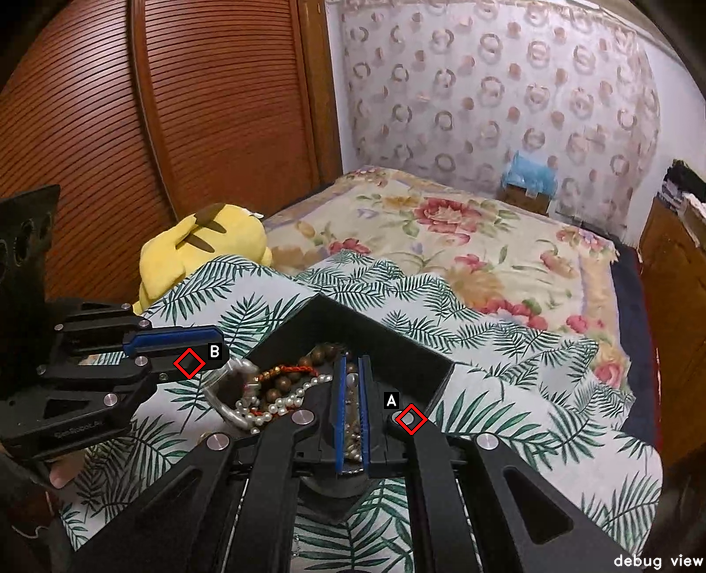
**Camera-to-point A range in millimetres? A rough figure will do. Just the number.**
77

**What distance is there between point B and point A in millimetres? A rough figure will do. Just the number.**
106

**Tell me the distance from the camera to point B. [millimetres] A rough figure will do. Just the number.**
115

